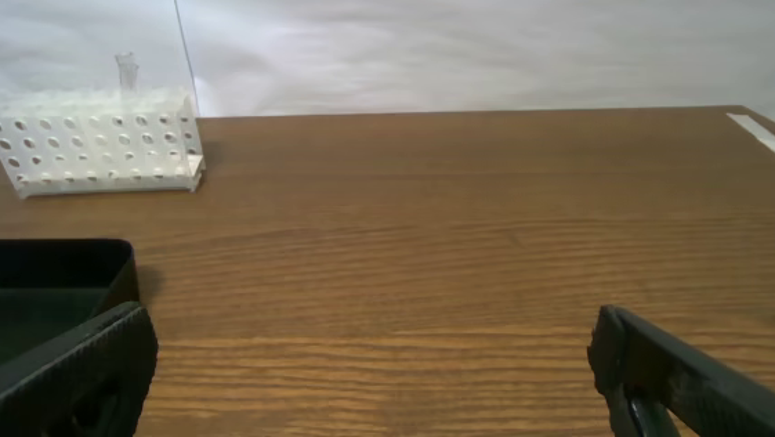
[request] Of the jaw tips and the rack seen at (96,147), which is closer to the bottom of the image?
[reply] The jaw tips are closer to the bottom edge than the rack seen at (96,147).
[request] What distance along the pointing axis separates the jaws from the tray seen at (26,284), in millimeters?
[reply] Around 193 mm forward.
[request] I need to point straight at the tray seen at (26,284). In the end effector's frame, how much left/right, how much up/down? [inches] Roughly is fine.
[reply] Move 11 in to the left and 6 in down.
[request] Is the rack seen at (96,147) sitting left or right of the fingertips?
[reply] It's left for the rack seen at (96,147).
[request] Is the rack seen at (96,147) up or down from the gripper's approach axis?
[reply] Move the gripper down.
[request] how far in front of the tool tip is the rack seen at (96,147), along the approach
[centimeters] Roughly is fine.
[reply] Looks like 34 cm.
